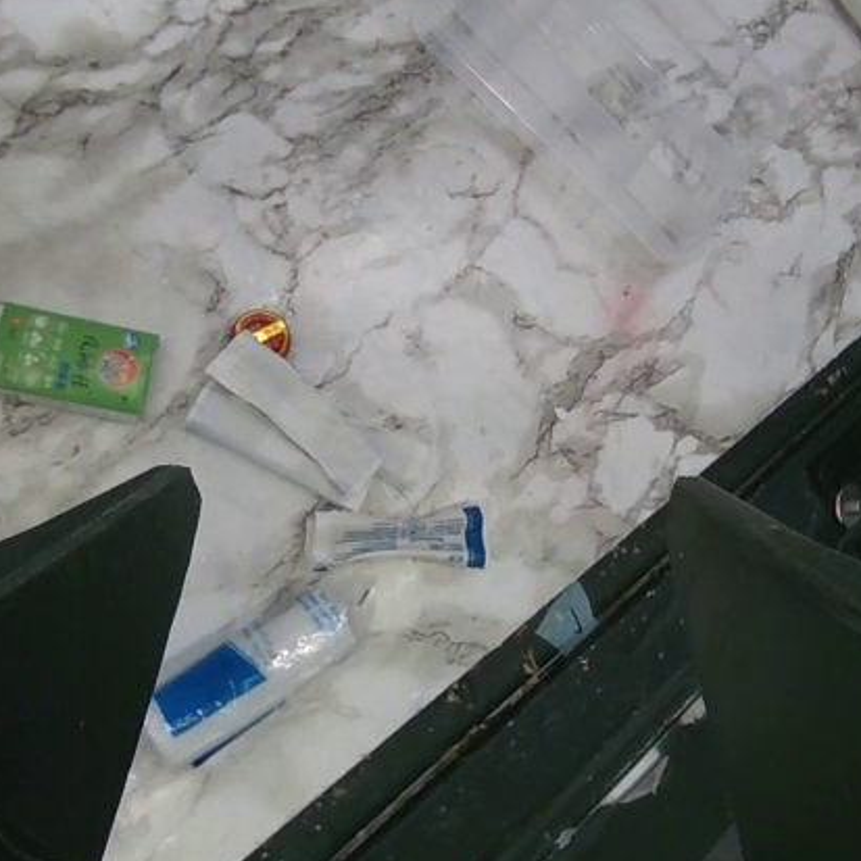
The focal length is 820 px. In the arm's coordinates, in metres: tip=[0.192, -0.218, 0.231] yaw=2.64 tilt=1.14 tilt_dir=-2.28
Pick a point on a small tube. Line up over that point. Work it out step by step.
Small tube: at (445, 538)
Spot straight below the gripper: (233, 542)
Gap right in the image ≈ 0.093 m
Gap up in the image ≈ 0.003 m
Image right, in the arm's axes = (cos(yaw), sin(yaw)) = (cos(2.64), sin(2.64)) = (-0.877, 0.481)
Image up, in the arm's axes = (-sin(yaw), cos(yaw)) = (-0.481, -0.877)
Move = gap right * image right + gap up * image up = 0.093 * (-0.877, 0.481) + 0.003 * (-0.481, -0.877) = (-0.083, 0.042) m
New position = tip + move = (0.192, -0.218) + (-0.083, 0.042) = (0.109, -0.176) m
Length of the move = sqrt((-0.083)^2 + 0.042^2) = 0.093 m
Lined up before moving (within 0.02 m)? 0.093 >= 0.02, so no
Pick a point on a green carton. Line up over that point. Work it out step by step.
Green carton: at (69, 361)
Spot straight below the gripper: (233, 542)
Gap right in the image ≈ -0.068 m
Gap up in the image ≈ 0.066 m
Image right, in the arm's axes = (cos(yaw), sin(yaw)) = (cos(2.64), sin(2.64)) = (-0.877, 0.481)
Image up, in the arm's axes = (-sin(yaw), cos(yaw)) = (-0.481, -0.877)
Move = gap right * image right + gap up * image up = -0.068 * (-0.877, 0.481) + 0.066 * (-0.481, -0.877) = (0.028, -0.091) m
New position = tip + move = (0.192, -0.218) + (0.028, -0.091) = (0.220, -0.309) m
Length of the move = sqrt(0.028^2 + (-0.091)^2) = 0.095 m
Lined up before moving (within 0.02 m)? 0.095 >= 0.02, so no
